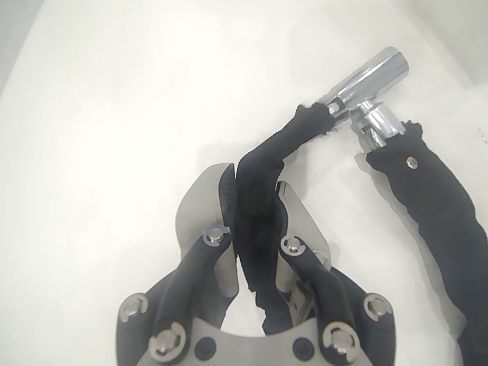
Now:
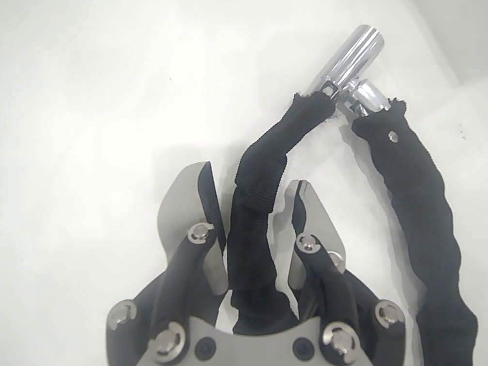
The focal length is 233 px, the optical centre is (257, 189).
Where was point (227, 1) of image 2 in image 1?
[229, 48]
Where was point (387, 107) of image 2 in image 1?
[402, 131]
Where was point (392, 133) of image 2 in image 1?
[410, 159]
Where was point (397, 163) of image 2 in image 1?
[420, 192]
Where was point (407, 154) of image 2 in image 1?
[430, 181]
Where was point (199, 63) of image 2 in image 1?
[212, 113]
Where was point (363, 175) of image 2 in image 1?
[386, 201]
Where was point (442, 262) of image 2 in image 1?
[480, 288]
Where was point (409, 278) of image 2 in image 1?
[448, 302]
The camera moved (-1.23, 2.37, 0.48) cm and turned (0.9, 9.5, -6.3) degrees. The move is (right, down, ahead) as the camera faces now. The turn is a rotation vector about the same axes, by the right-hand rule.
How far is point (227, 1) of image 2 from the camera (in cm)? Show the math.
In image 1: (229, 48)
Lens distortion: too large to triangulate
Depth by eye ≈ 12.7 cm
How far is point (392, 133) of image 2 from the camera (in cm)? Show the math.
In image 1: (410, 159)
Lens distortion: small
Without the rotation = (410, 159) rotated by (-0.9, -9.5, 6.3) degrees = (362, 179)
Shift in y = 179 - 133 = 46 px
Pixels from centre = 179 - 189 = -10 px
Depth = (focal length · move down - pixels from centre · move ahead) / shift = (233 · 2.37 - (-10) · 0.48) / 46 = (552.21 - (-4.8)) / 46 = 557.01 / 46 = 12.1 cm
